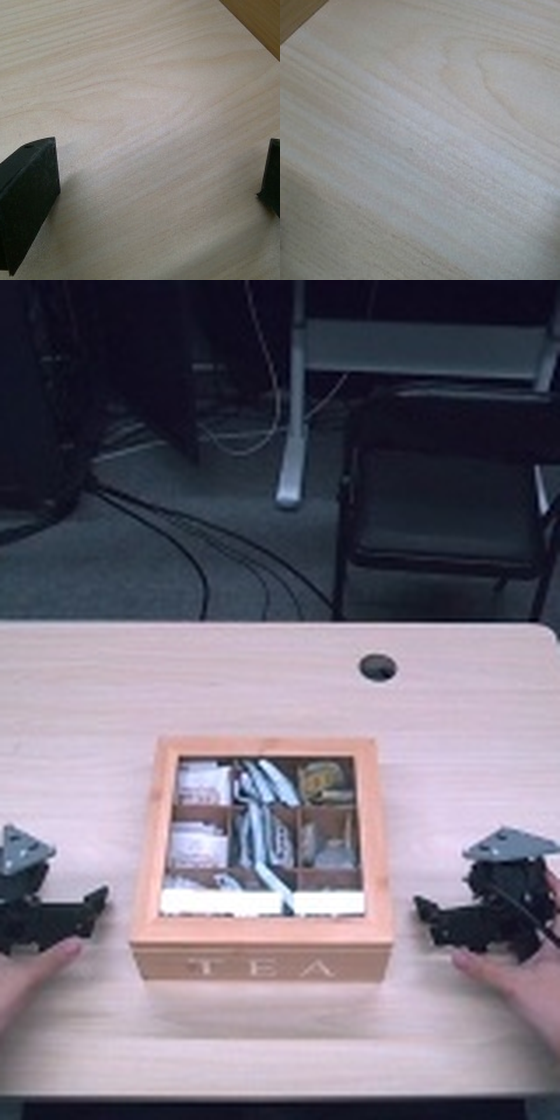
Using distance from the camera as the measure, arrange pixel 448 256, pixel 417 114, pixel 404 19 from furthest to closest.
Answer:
pixel 404 19, pixel 417 114, pixel 448 256

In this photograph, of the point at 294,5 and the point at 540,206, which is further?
the point at 294,5

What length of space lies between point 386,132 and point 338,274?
4.5 centimetres

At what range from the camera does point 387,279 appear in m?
0.092

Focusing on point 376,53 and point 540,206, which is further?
point 376,53

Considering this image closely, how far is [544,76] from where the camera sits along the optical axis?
0.417 ft

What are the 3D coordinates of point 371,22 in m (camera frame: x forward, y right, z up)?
(0.137, -0.019, 0.045)

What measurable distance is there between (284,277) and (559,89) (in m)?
0.104

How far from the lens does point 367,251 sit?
0.312 ft

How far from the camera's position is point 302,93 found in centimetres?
11.9

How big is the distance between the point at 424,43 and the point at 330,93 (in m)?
0.039

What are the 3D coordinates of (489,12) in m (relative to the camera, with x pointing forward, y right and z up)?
(0.142, 0.027, 0.050)

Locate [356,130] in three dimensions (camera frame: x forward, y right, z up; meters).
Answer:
(0.113, -0.020, 0.003)

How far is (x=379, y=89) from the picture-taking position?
121 millimetres

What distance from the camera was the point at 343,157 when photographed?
10.8 cm

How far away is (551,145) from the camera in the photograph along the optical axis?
0.113 metres

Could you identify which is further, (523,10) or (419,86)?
(523,10)

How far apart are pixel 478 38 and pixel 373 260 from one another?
8.8 centimetres

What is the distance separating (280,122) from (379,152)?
34mm

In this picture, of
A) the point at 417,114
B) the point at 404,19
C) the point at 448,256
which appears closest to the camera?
the point at 448,256

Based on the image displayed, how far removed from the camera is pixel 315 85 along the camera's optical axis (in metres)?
0.121

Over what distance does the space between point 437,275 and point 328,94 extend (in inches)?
2.65

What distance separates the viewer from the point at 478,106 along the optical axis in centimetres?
12.0
